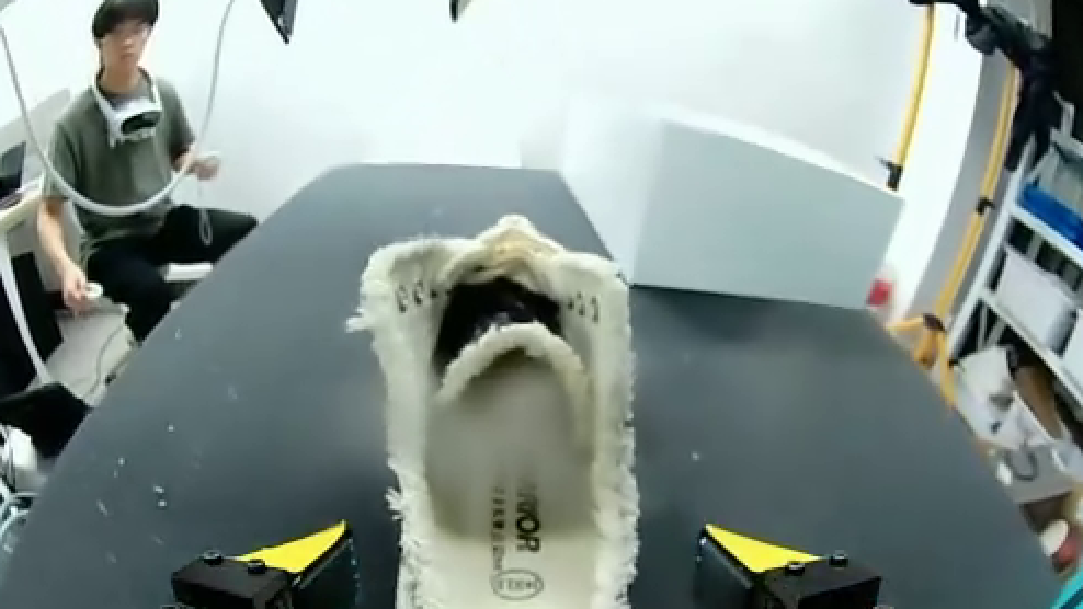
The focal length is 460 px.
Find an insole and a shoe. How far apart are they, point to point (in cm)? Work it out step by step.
Insole: at (507, 461), depth ≈ 16.2 cm
Shoe: at (500, 329), depth ≈ 15.2 cm
Gap across the image ≈ 4.5 cm
Depth gap = 16.2 - 15.2 = 1.0 cm
Total distance = √(gap across the image² + depth gap²) = √(4.5² + 1.0²) = 4.6 cm
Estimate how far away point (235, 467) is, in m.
0.188
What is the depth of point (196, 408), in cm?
21.4
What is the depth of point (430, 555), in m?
0.124
